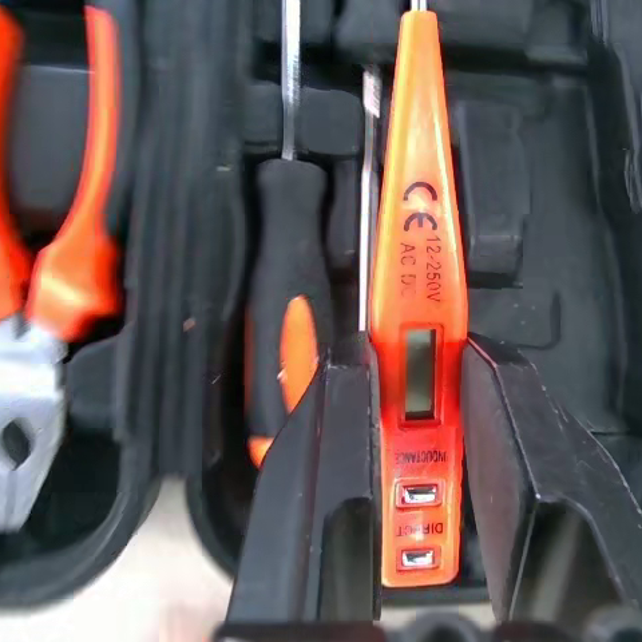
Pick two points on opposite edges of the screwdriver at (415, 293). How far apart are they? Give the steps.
True size ≈ 1.7 cm
Opposite edges: (371, 293), (466, 293)
Size in pixels = 466 - 371 = 95 px
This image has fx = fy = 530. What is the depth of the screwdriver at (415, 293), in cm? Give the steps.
Depth = focal length * true size / size in pixels = 530 * 1.7 / 95 = 9.5 cm
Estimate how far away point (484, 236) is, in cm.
14.4
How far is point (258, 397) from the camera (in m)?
0.126
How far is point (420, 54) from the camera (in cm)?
9.5
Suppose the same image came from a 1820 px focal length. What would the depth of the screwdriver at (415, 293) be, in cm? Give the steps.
Depth = focal length * true size / size in pixels = 1820 * 1.7 / 95 = 32.6 cm
